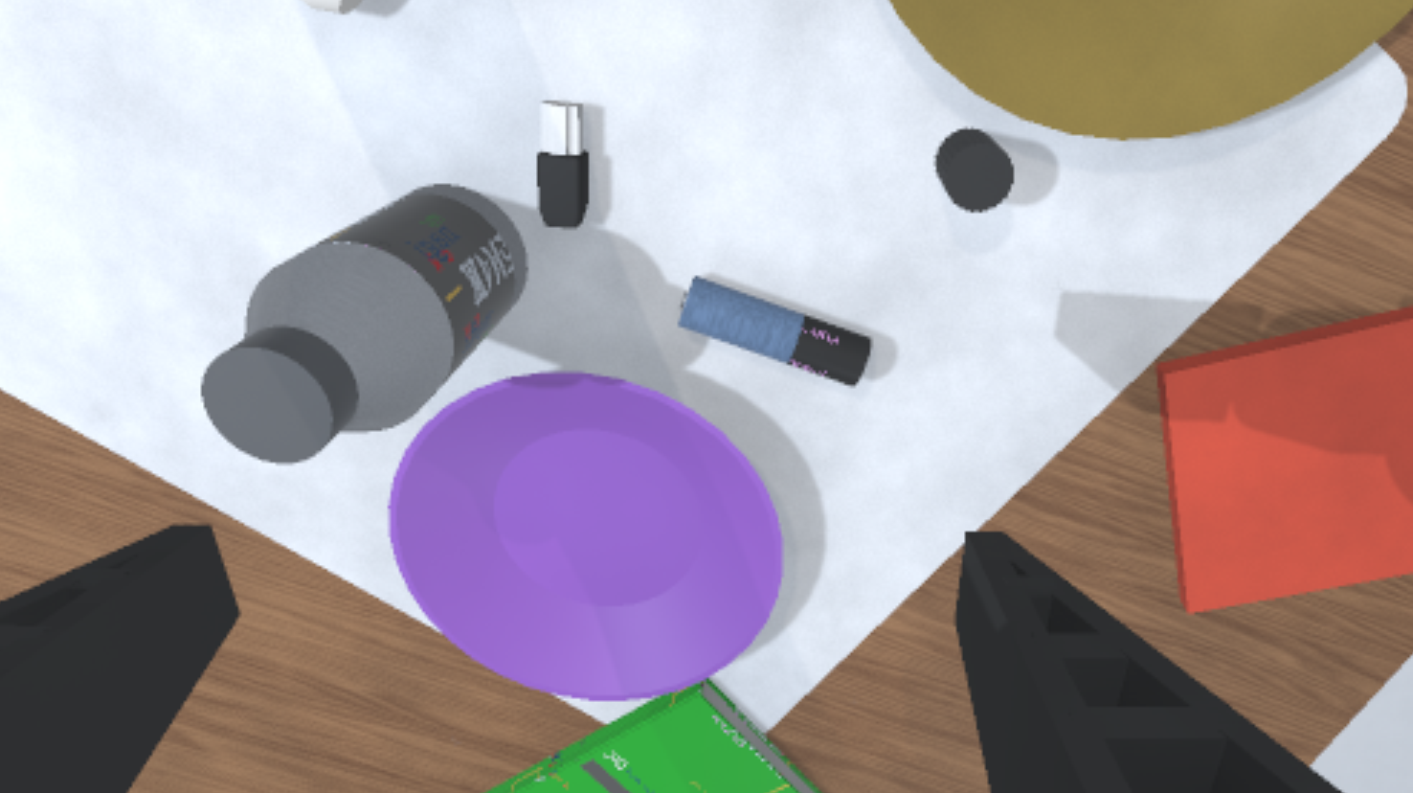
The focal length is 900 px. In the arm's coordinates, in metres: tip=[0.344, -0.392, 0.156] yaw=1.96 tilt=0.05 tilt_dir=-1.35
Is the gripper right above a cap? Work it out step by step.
Cap: at (975, 170)
Spot straight below the gripper: (738, 187)
Gap right in the image ≈ 0.072 m
Gap up in the image ≈ 0.013 m
Image right, in the arm's axes = (cos(yaw), sin(yaw)) = (cos(1.96), sin(1.96)) = (-0.379, 0.925)
Image up, in the arm's axes = (-sin(yaw), cos(yaw)) = (-0.925, -0.379)
Move = gap right * image right + gap up * image up = 0.072 * (-0.379, 0.925) + 0.013 * (-0.925, -0.379) = (-0.039, 0.062) m
Target = tip + move = (0.344, -0.392) + (-0.039, 0.062) = (0.305, -0.330) m
Distance to move = sqrt((-0.039)^2 + 0.062^2) = 0.073 m
Lined up (within 0.02 m)? 0.073 >= 0.02, so no
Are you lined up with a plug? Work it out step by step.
Plug: at (561, 165)
Spot straight below the gripper: (738, 187)
Gap right in the image ≈ -0.055 m
Gap up in the image ≈ 0.008 m
Image right, in the arm's axes = (cos(yaw), sin(yaw)) = (cos(1.96), sin(1.96)) = (-0.379, 0.925)
Image up, in the arm's axes = (-sin(yaw), cos(yaw)) = (-0.925, -0.379)
Move = gap right * image right + gap up * image up = -0.055 * (-0.379, 0.925) + 0.008 * (-0.925, -0.379) = (0.013, -0.054) m
Target = tip + move = (0.344, -0.392) + (0.013, -0.054) = (0.357, -0.446) m
Distance to move = sqrt(0.013^2 + (-0.054)^2) = 0.056 m
Lined up (within 0.02 m)? 0.056 >= 0.02, so no
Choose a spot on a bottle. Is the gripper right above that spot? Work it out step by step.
Bottle: at (366, 323)
Spot straight below the gripper: (738, 187)
Gap right in the image ≈ -0.085 m
Gap up in the image ≈ -0.014 m
Image right, in the arm's axes = (cos(yaw), sin(yaw)) = (cos(1.96), sin(1.96)) = (-0.379, 0.925)
Image up, in the arm's axes = (-sin(yaw), cos(yaw)) = (-0.925, -0.379)
Move = gap right * image right + gap up * image up = -0.085 * (-0.379, 0.925) + (-0.014) * (-0.925, -0.379) = (0.045, -0.073) m
Target = tip + move = (0.344, -0.392) + (0.045, -0.073) = (0.389, -0.465) m
Distance to move = sqrt(0.045^2 + (-0.073)^2) = 0.086 m
Lined up (within 0.02 m)? 0.086 >= 0.02, so no
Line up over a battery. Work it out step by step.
Battery: at (773, 331)
Spot straight below the gripper: (738, 187)
Gap right in the image ≈ 0.014 m
Gap up in the image ≈ -0.043 m
Image right, in the arm's axes = (cos(yaw), sin(yaw)) = (cos(1.96), sin(1.96)) = (-0.379, 0.925)
Image up, in the arm's axes = (-sin(yaw), cos(yaw)) = (-0.925, -0.379)
Move = gap right * image right + gap up * image up = 0.014 * (-0.379, 0.925) + (-0.043) * (-0.925, -0.379) = (0.034, 0.029) m
Target = tip + move = (0.344, -0.392) + (0.034, 0.029) = (0.378, -0.363) m
Distance to move = sqrt(0.034^2 + 0.029^2) = 0.045 m
Lined up before moving (within 0.02 m)? 0.045 >= 0.02, so no
